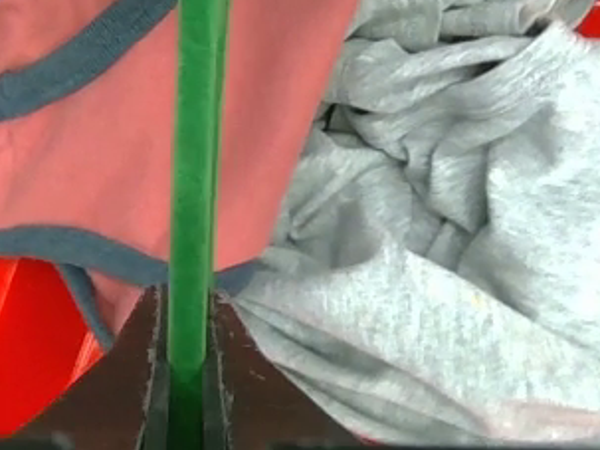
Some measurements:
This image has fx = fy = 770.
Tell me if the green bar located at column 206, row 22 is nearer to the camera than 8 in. yes
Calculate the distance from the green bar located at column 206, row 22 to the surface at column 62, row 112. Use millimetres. 173
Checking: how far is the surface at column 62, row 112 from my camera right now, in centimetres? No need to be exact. 26
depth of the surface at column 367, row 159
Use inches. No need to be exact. 12
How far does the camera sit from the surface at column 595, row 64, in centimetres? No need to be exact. 26
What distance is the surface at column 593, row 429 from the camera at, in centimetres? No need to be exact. 27
